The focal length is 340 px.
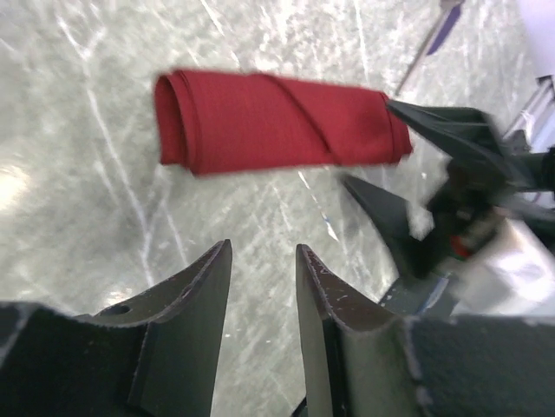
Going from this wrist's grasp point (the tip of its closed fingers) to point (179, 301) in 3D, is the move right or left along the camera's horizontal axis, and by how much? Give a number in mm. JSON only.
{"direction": "left", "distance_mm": 18}

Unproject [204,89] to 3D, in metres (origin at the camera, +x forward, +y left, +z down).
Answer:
(0.244, 0.052, -0.087)

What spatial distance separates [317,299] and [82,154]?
216mm

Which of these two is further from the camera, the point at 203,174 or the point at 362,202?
the point at 362,202

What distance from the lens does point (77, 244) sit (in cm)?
23.3

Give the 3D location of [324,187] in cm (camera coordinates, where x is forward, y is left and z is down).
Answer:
(35.6, -5.1, -2.4)

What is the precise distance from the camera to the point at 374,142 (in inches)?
13.48

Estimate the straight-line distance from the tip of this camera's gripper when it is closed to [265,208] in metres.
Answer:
0.168

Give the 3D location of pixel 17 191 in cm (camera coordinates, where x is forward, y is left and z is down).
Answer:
(21.4, 16.5, -1.2)

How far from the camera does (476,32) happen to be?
1.723ft

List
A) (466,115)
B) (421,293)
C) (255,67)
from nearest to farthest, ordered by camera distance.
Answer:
(466,115)
(255,67)
(421,293)

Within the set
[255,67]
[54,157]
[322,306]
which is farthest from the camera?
[255,67]

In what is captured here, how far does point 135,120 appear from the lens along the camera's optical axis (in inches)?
9.94

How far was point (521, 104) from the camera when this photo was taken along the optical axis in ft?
2.025

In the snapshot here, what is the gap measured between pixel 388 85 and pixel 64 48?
33.7 centimetres

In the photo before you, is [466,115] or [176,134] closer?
[176,134]

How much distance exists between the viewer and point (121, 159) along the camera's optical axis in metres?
0.247

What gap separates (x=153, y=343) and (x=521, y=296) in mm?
220

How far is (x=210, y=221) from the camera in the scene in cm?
28.6

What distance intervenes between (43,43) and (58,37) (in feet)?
0.033

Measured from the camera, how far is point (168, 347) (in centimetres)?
6.1

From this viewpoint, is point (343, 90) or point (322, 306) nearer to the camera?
point (322, 306)

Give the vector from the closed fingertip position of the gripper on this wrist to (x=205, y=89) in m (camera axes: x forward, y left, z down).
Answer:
(0.095, 0.045, -0.105)

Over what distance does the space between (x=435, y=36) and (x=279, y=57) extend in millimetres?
274

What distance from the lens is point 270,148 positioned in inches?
11.09

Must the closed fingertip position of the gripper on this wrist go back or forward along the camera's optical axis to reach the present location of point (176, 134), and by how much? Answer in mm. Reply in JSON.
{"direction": "forward", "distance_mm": 102}

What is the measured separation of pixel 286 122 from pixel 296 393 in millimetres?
263
